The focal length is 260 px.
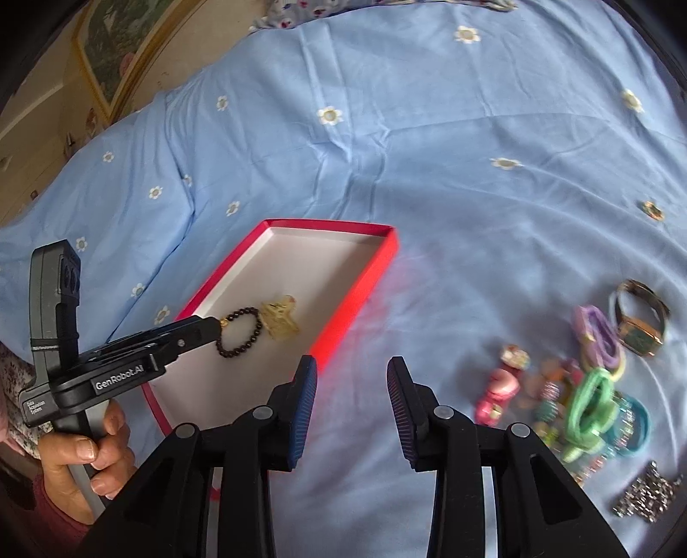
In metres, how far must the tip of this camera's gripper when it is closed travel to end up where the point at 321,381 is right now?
0.08

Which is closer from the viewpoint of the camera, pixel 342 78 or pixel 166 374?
pixel 166 374

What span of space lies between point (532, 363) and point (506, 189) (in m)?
0.21

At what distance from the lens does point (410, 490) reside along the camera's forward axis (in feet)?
0.38

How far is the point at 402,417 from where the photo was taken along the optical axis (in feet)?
0.28

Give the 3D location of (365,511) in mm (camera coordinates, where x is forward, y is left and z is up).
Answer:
(114, -9, -125)

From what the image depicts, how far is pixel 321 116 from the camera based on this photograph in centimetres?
42.1

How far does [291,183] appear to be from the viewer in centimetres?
50.0

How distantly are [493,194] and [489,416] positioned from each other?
0.23 meters

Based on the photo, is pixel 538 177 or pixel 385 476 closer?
pixel 385 476

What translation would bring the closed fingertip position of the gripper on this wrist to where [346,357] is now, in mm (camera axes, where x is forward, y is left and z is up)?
(74, 3, -13)

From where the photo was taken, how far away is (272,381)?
0.689 feet

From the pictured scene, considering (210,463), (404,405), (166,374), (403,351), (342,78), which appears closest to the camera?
(210,463)

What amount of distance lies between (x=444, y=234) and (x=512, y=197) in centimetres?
9.4

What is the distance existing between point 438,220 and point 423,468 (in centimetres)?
25.9

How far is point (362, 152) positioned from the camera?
43.2 centimetres

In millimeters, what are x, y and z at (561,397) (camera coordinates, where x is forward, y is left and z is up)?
(113, -130, -63)

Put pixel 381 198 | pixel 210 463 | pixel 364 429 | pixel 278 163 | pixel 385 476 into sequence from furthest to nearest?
1. pixel 278 163
2. pixel 381 198
3. pixel 364 429
4. pixel 385 476
5. pixel 210 463

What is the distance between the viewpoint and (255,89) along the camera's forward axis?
0.44 metres

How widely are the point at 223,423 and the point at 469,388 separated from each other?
0.657 feet

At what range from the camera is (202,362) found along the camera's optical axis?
258 millimetres

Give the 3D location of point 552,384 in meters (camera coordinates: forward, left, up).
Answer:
(0.120, -0.126, -0.056)

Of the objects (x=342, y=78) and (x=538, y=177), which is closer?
(x=538, y=177)

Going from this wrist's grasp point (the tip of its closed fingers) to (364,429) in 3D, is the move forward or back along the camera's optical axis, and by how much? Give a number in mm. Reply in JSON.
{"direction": "forward", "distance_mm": 26}

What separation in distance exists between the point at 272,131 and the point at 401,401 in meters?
0.59

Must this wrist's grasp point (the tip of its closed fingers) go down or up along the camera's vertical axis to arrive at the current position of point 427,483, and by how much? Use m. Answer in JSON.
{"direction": "down", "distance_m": 0.068}

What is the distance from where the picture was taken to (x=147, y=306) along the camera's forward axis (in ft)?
1.58
